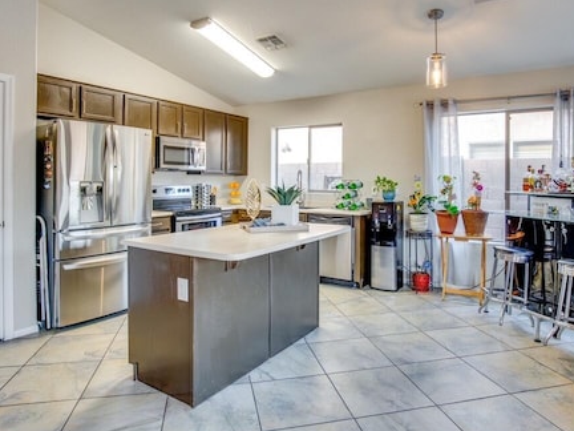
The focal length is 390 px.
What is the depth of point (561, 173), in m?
3.582
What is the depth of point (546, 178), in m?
3.688
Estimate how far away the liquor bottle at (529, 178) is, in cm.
382.6
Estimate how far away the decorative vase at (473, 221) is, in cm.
401.2
